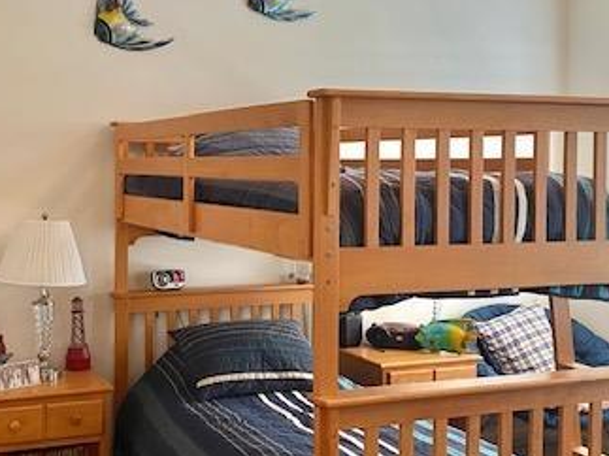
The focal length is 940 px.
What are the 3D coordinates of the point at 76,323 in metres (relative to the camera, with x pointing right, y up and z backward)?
(-0.96, -0.40, -3.92)

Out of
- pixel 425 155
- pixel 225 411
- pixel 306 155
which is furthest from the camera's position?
pixel 425 155

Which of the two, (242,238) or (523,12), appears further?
(523,12)

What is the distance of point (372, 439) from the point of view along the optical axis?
7.91 feet

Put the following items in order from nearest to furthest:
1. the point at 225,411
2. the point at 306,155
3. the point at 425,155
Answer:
the point at 306,155, the point at 225,411, the point at 425,155

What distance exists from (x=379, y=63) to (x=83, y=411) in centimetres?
216

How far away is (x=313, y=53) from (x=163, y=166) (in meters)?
1.33

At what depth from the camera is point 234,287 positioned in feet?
14.2

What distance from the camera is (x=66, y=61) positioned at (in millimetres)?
3893

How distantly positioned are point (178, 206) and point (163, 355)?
1.06 meters

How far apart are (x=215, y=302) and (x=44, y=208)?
0.88 m

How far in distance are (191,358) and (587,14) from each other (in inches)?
109

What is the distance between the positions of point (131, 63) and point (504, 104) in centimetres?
204

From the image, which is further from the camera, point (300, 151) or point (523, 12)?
point (523, 12)

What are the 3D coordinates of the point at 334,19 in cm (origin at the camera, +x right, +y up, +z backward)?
(14, 99, -447)

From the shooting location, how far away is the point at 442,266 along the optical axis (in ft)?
7.92

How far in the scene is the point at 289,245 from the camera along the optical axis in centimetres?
238

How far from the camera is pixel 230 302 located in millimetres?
4265

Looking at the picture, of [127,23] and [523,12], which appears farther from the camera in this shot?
[523,12]

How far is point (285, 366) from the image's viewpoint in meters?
3.93

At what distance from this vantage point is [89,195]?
3977 mm

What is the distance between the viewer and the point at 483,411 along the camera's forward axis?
2574mm

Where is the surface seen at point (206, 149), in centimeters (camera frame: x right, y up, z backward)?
(-38, 30, -361)
